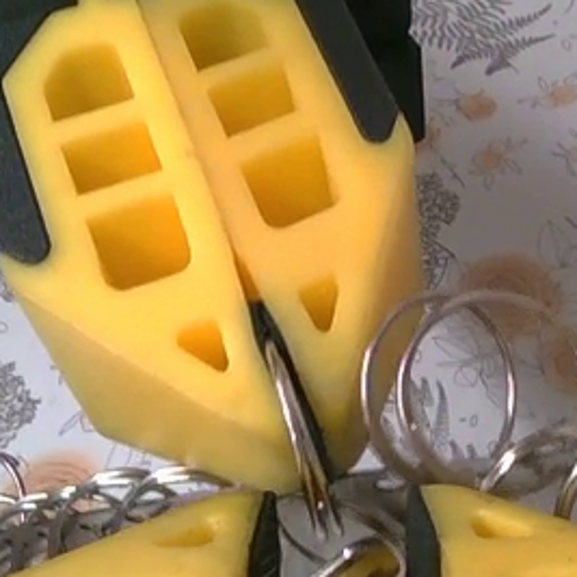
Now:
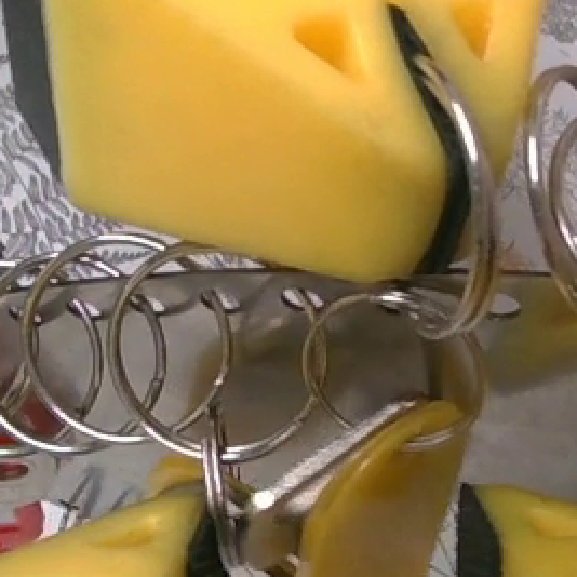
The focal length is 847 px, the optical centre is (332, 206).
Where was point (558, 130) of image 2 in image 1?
out of view
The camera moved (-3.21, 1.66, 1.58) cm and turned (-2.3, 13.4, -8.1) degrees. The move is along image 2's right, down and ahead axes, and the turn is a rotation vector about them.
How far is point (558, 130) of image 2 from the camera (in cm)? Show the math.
In image 1: out of view, so can't triangulate
Estimated depth ≈ 39.5 cm
